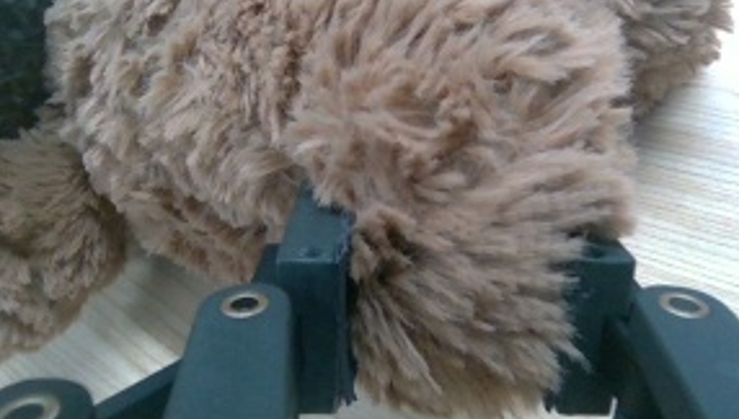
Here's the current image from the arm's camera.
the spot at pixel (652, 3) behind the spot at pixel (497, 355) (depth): 0.063m
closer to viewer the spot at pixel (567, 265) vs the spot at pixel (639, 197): the spot at pixel (567, 265)
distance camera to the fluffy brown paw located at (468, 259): 0.077m
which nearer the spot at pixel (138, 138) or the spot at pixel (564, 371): the spot at pixel (564, 371)
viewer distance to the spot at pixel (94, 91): 0.132m
